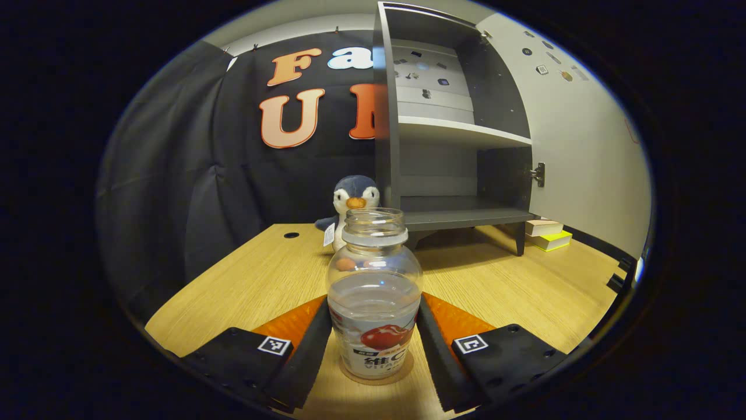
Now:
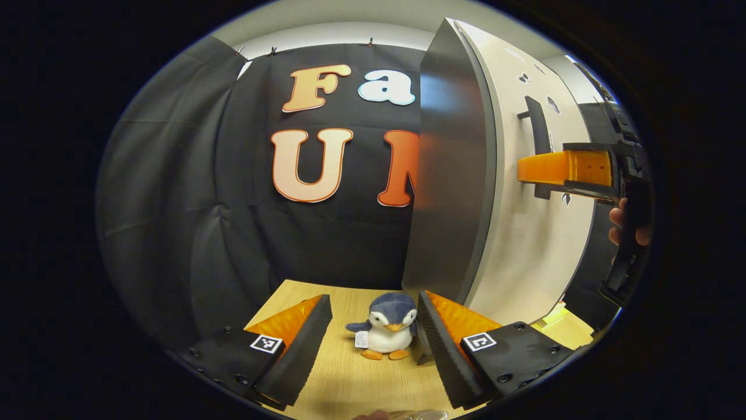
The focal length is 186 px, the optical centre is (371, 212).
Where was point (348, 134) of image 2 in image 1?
[321, 91]
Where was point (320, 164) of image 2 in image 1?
[299, 116]
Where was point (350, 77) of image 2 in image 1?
[321, 56]
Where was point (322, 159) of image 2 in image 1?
[300, 112]
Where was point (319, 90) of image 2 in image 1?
[296, 67]
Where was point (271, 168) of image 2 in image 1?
[260, 127]
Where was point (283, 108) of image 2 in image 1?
[268, 83]
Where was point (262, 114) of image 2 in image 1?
[250, 91]
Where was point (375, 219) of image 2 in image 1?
[347, 152]
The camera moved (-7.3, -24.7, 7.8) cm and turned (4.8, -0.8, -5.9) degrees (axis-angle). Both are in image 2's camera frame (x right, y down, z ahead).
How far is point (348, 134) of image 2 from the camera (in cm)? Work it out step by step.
Same point in image 1: (321, 91)
Lens distortion: too large to triangulate
Depth by eye: about 62.8 cm
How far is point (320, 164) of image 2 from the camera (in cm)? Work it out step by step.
Same point in image 1: (299, 116)
Lens distortion: too large to triangulate
Depth by eye: about 65.1 cm
